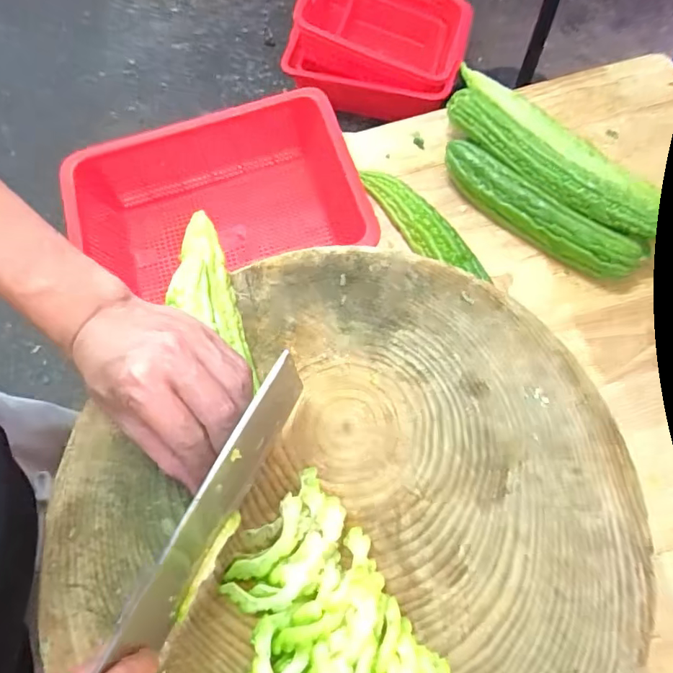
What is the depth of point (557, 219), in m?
0.542
